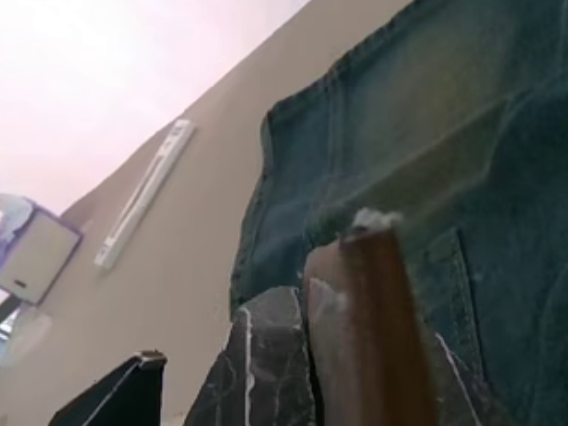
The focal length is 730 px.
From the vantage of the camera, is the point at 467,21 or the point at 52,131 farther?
the point at 52,131

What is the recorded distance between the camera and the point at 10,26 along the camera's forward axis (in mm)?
958

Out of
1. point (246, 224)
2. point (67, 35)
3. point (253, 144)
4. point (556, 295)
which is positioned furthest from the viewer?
point (67, 35)

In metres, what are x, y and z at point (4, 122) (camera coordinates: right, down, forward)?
(-0.413, -0.133, 1.067)

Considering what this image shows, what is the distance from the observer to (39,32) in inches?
37.72

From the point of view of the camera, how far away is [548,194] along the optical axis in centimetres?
28.7

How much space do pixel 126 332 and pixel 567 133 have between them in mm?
393

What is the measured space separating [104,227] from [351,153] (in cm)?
41.5

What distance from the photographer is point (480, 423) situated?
70 mm

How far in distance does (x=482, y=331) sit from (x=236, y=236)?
0.269 meters

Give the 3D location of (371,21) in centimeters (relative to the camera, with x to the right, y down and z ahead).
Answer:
(6.5, -14.2, 54.4)

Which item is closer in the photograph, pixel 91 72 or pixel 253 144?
pixel 253 144

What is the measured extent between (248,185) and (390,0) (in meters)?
0.172

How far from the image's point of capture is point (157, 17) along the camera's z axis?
3.024 feet

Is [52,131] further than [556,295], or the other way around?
[52,131]

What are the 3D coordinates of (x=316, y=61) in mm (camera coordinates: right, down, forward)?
(26, -121, 588)

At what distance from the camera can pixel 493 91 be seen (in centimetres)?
35.8

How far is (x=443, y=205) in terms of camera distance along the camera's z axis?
0.339m

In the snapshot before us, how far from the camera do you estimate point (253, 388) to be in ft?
0.227

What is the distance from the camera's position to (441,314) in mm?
302

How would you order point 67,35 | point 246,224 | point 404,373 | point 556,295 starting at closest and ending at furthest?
point 404,373
point 556,295
point 246,224
point 67,35

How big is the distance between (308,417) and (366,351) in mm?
10

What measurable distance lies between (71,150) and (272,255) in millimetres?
723
